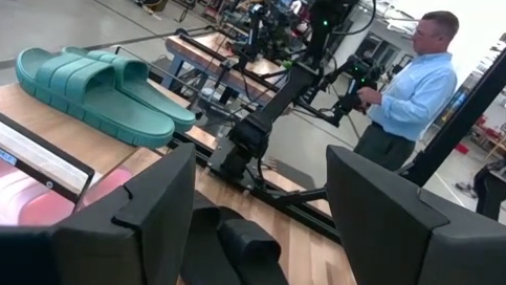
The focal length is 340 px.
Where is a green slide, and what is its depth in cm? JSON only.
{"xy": [68, 80], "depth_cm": 46.9}
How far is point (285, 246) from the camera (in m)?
0.709
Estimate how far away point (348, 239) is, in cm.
8.7
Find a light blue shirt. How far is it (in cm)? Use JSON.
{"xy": [419, 90], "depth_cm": 172.0}
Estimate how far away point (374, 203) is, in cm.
7.4
